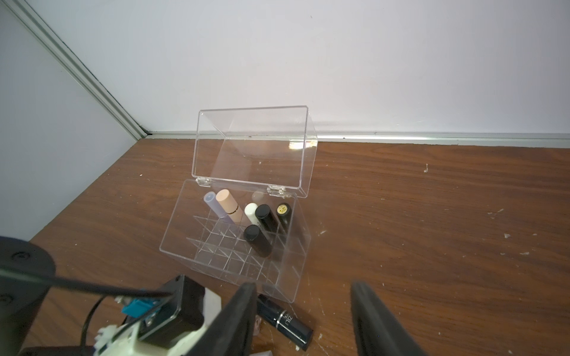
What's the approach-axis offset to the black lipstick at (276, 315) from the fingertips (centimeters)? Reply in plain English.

The axial distance from the jaws to the black lipstick at (276, 315) is 8.0 cm.

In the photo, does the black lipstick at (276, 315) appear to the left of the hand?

yes

